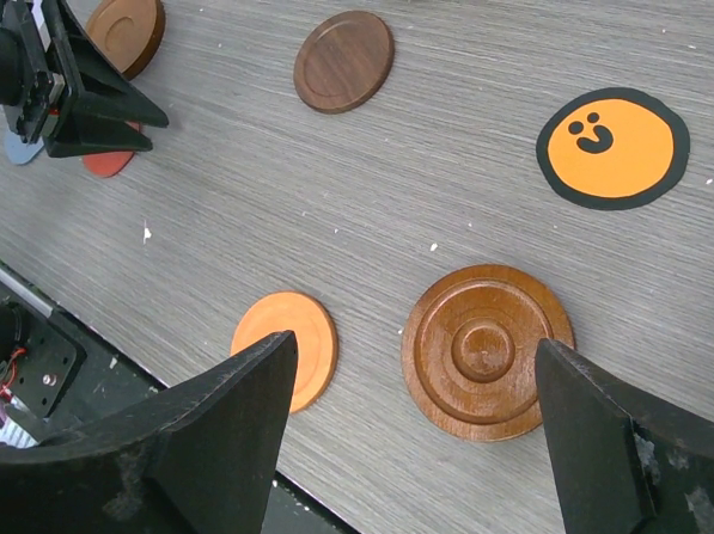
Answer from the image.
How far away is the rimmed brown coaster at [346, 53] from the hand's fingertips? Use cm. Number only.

34

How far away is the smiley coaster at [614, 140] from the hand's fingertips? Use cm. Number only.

24

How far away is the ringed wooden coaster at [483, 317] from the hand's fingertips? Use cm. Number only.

18

